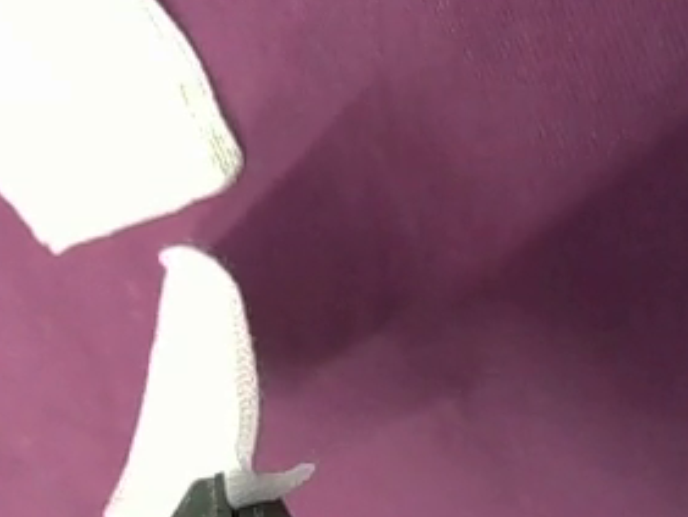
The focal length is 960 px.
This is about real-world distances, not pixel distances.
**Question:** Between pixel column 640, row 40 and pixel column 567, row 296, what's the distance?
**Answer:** About 35 mm apart.

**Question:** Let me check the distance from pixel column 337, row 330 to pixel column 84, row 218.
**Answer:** It comes to 59 mm.

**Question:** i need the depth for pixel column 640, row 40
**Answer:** I'd say 110 mm.

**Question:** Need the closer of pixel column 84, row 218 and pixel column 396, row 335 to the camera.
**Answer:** Pixel column 396, row 335 is nearer the lens.

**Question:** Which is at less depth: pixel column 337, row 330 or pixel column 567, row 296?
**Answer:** It looks like pixel column 567, row 296 is nearer.

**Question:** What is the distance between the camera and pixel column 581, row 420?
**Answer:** 140 mm or so.

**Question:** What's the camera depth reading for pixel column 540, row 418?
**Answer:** I'd estimate 145 mm.

